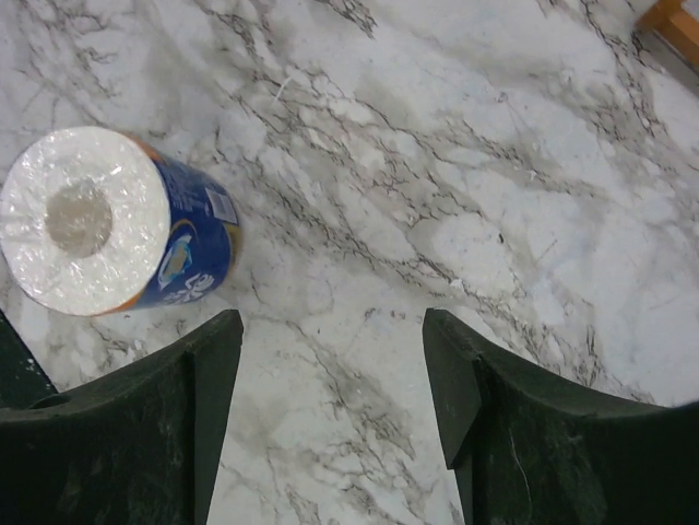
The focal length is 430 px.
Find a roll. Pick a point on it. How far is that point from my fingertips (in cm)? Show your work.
Where the fingertips would meet: at (331, 317), depth ≈ 14.9 cm
Roll: at (115, 226), depth ≈ 22.7 cm
Forward = object depth - fingertip depth = 22.7 - 14.9 = 7.8 cm
Right of the fingertips ≈ -11.9 cm
Down from the fingertips ≈ -3.8 cm
Straight-line distance = √(forward² + right² + down²) = √(7.8² + (-11.9)² + (-3.8)²) = 14.7 cm
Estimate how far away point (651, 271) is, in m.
0.286
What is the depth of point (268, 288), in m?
0.326
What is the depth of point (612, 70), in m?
0.287
